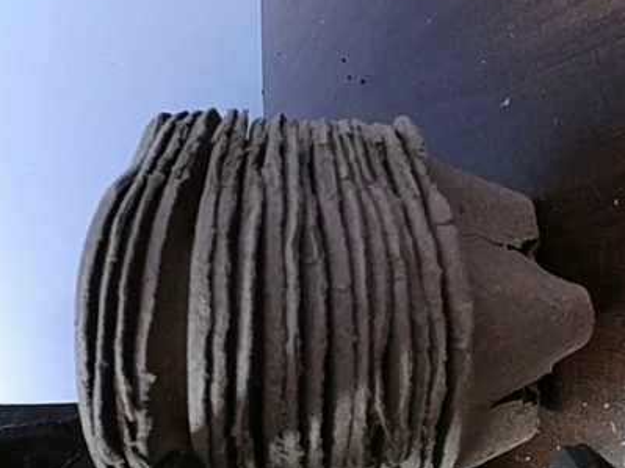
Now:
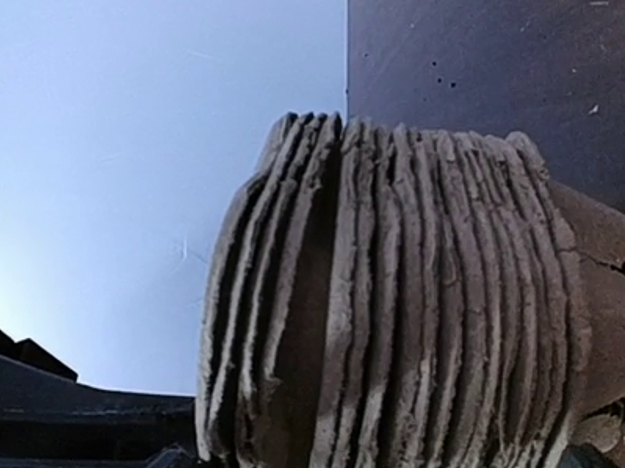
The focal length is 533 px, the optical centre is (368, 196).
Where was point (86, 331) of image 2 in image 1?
[16, 353]
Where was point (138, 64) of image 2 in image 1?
[52, 74]
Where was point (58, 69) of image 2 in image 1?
out of view
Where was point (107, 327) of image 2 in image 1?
[36, 348]
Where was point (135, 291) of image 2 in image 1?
[61, 309]
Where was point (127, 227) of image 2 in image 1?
[49, 244]
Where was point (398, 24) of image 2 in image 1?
[309, 20]
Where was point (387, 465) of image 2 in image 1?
moved
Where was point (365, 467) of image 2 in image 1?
moved
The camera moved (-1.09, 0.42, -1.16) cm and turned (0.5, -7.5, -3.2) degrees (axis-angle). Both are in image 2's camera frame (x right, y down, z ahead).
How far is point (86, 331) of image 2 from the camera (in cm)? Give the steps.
Same point in image 1: (16, 353)
Lens distortion: too large to triangulate
Depth ~ 63.2 cm
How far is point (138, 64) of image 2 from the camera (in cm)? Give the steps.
Same point in image 1: (52, 74)
Lens distortion: too large to triangulate
Depth ~ 68.0 cm
